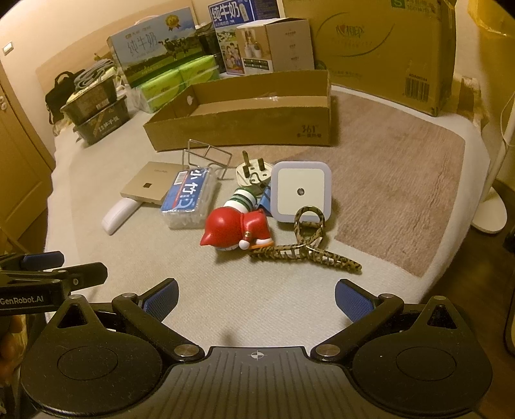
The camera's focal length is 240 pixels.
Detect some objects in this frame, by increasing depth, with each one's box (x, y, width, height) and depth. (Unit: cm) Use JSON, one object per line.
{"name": "red figurine toy", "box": [200, 187, 74, 63], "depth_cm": 23.7}
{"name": "large cardboard box", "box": [144, 70, 187, 81], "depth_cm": 31.2}
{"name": "large cardboard box", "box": [236, 18, 78, 57], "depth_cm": 41.9}
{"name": "large cardboard box", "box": [107, 7, 97, 80], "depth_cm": 53.4}
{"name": "black plastic container", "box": [61, 76, 56, 50], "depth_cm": 54.0}
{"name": "green tissue pack", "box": [136, 69, 49, 44], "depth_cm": 59.0}
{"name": "black plastic container", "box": [76, 95, 54, 50], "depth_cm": 60.6}
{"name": "green tissue pack", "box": [178, 55, 42, 33], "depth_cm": 64.4}

